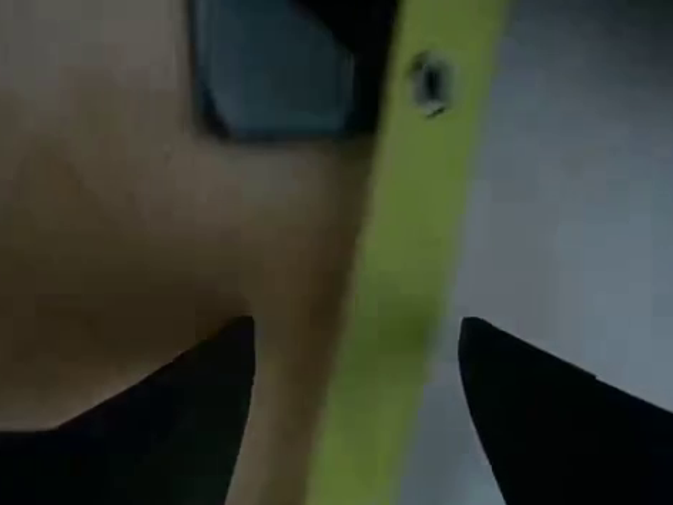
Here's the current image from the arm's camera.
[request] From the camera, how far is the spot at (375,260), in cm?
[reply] About 11.2 cm.
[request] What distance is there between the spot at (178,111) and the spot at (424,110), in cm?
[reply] I'd say 5.6 cm.
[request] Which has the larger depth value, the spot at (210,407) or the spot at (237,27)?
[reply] The spot at (237,27) is the farther one.
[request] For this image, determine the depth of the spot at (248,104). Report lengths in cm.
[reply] Its depth is about 9.8 cm.
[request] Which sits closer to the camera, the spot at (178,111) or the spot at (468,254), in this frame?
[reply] The spot at (178,111), it seems.
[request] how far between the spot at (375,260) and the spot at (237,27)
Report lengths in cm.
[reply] 5.9 cm or so.
